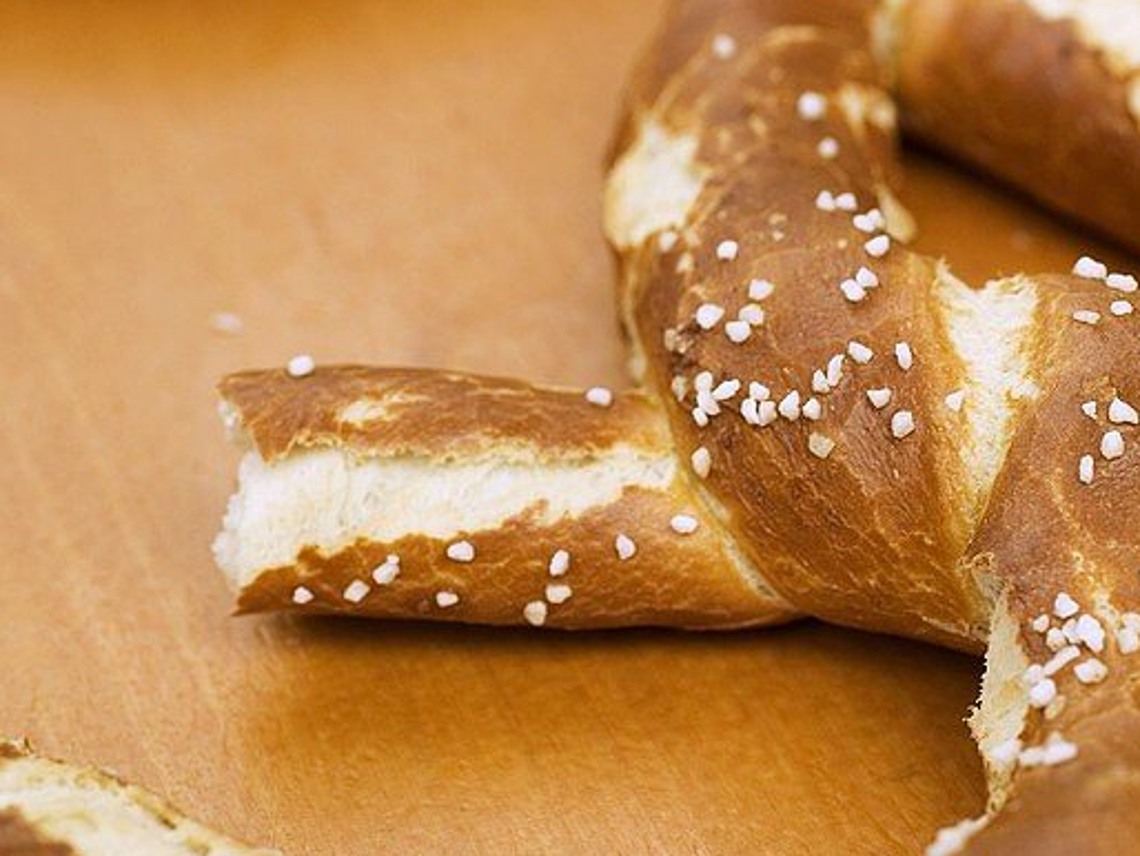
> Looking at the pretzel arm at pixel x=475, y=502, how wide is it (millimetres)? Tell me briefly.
roughly 23 mm
